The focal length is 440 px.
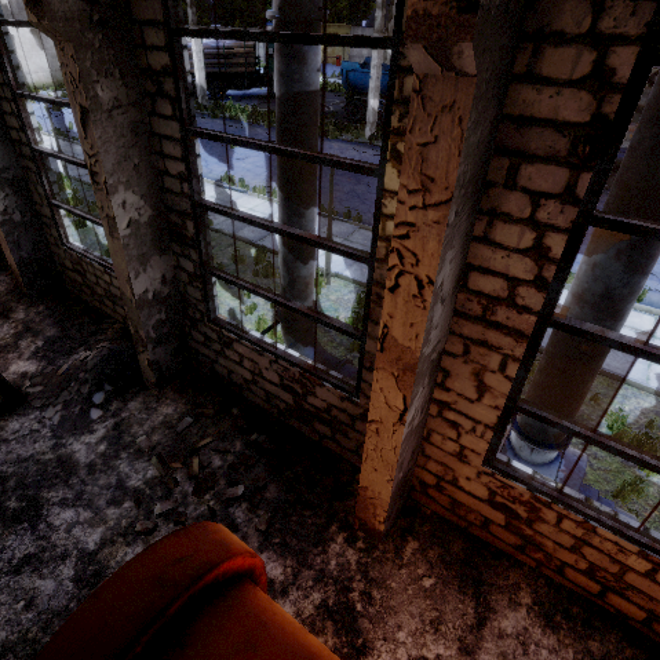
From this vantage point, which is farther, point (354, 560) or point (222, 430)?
point (222, 430)

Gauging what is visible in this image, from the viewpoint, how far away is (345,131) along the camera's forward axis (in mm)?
23945

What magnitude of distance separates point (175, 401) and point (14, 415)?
8.79 feet

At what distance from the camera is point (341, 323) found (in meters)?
5.58

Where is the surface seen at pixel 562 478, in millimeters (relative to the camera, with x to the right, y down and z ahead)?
(2942, 1871, 6064)

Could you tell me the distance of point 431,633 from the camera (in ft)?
16.8

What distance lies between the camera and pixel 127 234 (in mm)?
5907

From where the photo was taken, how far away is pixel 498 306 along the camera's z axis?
418 centimetres

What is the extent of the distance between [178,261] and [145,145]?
181 centimetres

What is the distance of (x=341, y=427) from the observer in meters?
6.51

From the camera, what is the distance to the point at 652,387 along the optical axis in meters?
8.94

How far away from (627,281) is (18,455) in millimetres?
8284

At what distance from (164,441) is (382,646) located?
13.2ft

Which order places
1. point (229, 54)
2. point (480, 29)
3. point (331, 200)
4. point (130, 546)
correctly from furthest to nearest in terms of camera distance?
1. point (229, 54)
2. point (331, 200)
3. point (130, 546)
4. point (480, 29)

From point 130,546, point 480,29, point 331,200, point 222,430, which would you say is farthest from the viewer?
point 331,200

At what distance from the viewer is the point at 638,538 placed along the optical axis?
15.5 feet

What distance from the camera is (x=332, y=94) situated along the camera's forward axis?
33602 mm

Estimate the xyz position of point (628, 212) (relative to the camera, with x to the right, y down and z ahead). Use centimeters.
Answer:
(266, -107, 412)

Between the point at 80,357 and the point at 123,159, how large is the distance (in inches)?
164

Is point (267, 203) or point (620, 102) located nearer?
point (620, 102)

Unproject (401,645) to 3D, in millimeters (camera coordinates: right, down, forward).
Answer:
(732, 3338, 5040)

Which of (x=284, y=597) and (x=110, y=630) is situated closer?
(x=110, y=630)

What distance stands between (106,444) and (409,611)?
486cm
